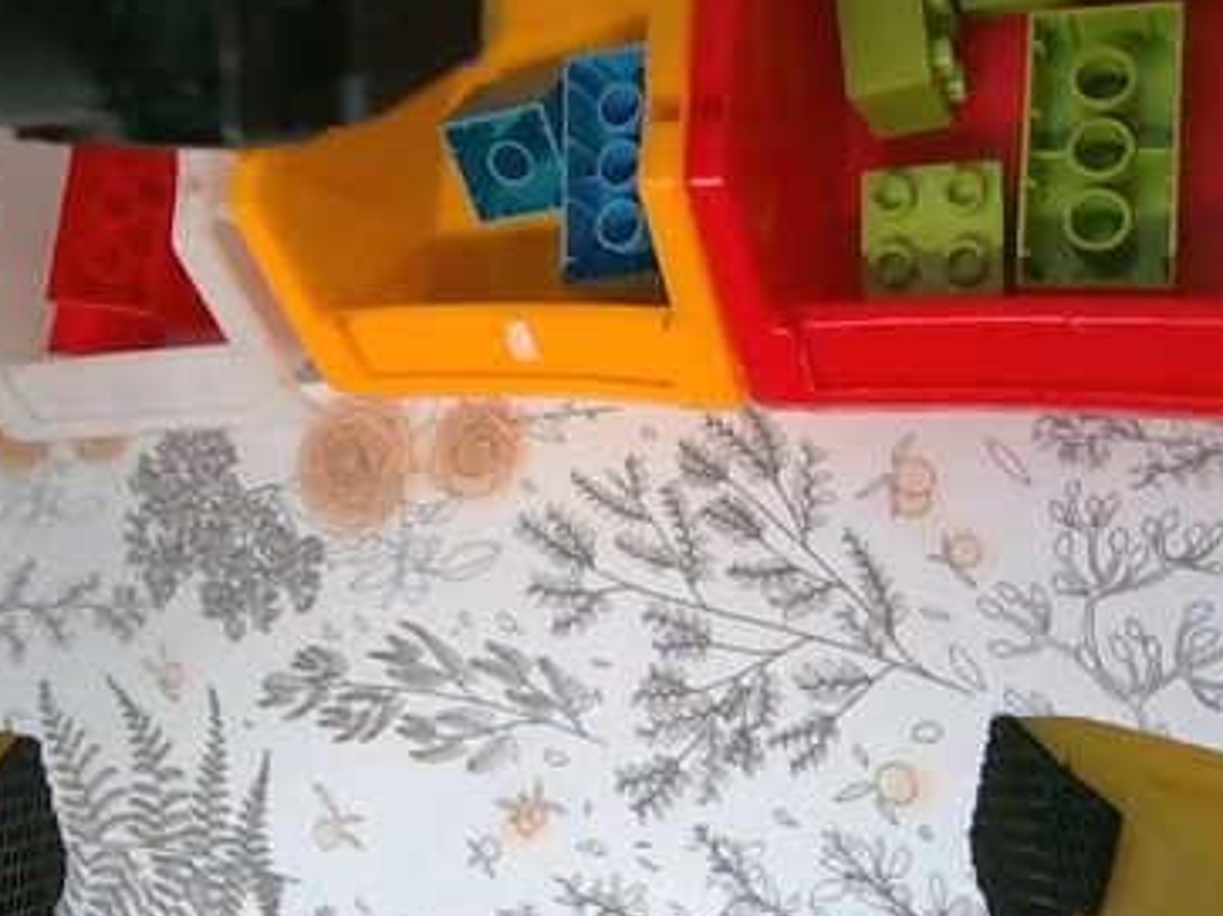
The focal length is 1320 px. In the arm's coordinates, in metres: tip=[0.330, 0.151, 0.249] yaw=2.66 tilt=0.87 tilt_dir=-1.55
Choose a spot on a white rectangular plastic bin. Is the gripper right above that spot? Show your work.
White rectangular plastic bin: at (106, 383)
Spot straight below the gripper: (1042, 711)
Gap right in the image ≈ -0.243 m
Gap up in the image ≈ 0.096 m
Image right, in the arm's axes = (cos(yaw), sin(yaw)) = (cos(2.66), sin(2.66)) = (-0.886, 0.463)
Image up, in the arm's axes = (-sin(yaw), cos(yaw)) = (-0.463, -0.886)
Move = gap right × image right + gap up × image up = -0.243 × (-0.886, 0.463) + 0.096 × (-0.463, -0.886) = (0.171, -0.198) m
Goal = tip + move = (0.330, 0.151) + (0.171, -0.198) = (0.501, -0.047) m
Length of the move = √(0.171² + (-0.198)²) = 0.262 m
Lined up (within 0.02 m)? 0.262 ≥ 0.02, so no
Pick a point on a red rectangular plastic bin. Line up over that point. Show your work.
Red rectangular plastic bin: at (1032, 356)
Spot straight below the gripper: (1042, 711)
Gap right in the image ≈ 0.014 m
Gap up in the image ≈ 0.069 m
Image right, in the arm's axes = (cos(yaw), sin(yaw)) = (cos(2.66), sin(2.66)) = (-0.886, 0.463)
Image up, in the arm's axes = (-sin(yaw), cos(yaw)) = (-0.463, -0.886)
Move = gap right × image right + gap up × image up = 0.014 × (-0.886, 0.463) + 0.069 × (-0.463, -0.886) = (-0.044, -0.055) m
Goal = tip + move = (0.330, 0.151) + (-0.044, -0.055) = (0.286, 0.096) m
Length of the move = √((-0.044)² + (-0.055)²) = 0.070 m
Already lined up (within 0.02 m)? 0.070 ≥ 0.02, so no
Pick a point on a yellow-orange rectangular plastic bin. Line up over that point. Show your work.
Yellow-orange rectangular plastic bin: at (491, 343)
Spot straight below the gripper: (1042, 711)
Gap right in the image ≈ -0.113 m
Gap up in the image ≈ 0.090 m
Image right, in the arm's axes = (cos(yaw), sin(yaw)) = (cos(2.66), sin(2.66)) = (-0.886, 0.463)
Image up, in the arm's axes = (-sin(yaw), cos(yaw)) = (-0.463, -0.886)
Move = gap right × image right + gap up × image up = -0.113 × (-0.886, 0.463) + 0.090 × (-0.463, -0.886) = (0.058, -0.132) m
Goal = tip + move = (0.330, 0.151) + (0.058, -0.132) = (0.388, 0.019) m
Length of the move = √(0.058² + (-0.132)²) = 0.144 m
Already lined up (within 0.02 m)? 0.144 ≥ 0.02, so no
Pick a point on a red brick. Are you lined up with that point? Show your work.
Red brick: at (119, 224)
Spot straight below the gripper: (1042, 711)
Gap right in the image ≈ -0.237 m
Gap up in the image ≈ 0.144 m
Image right, in the arm's axes = (cos(yaw), sin(yaw)) = (cos(2.66), sin(2.66)) = (-0.886, 0.463)
Image up, in the arm's axes = (-sin(yaw), cos(yaw)) = (-0.463, -0.886)
Move = gap right × image right + gap up × image up = -0.237 × (-0.886, 0.463) + 0.144 × (-0.463, -0.886) = (0.143, -0.237) m
Goal = tip + move = (0.330, 0.151) + (0.143, -0.237) = (0.473, -0.086) m
Length of the move = √(0.143² + (-0.237)²) = 0.277 m
Lined up (within 0.02 m)? 0.277 ≥ 0.02, so no
